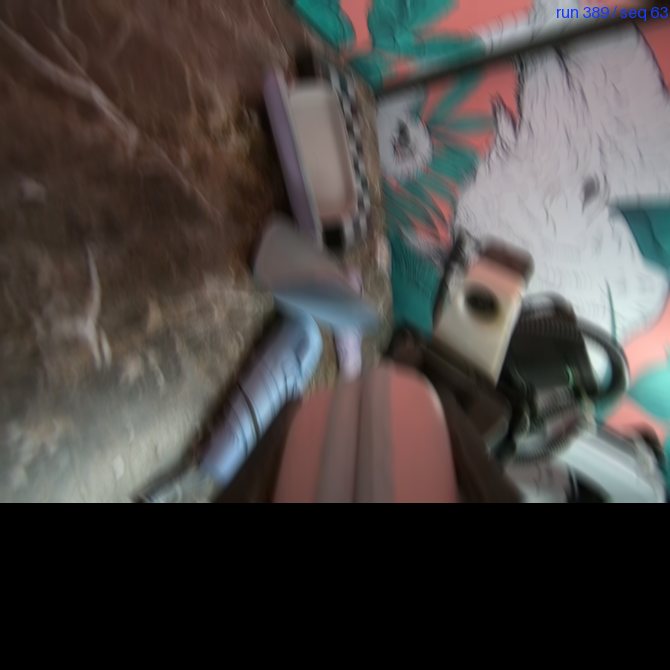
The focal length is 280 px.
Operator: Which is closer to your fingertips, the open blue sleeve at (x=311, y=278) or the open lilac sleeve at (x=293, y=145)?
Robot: The nearer one: the open blue sleeve.
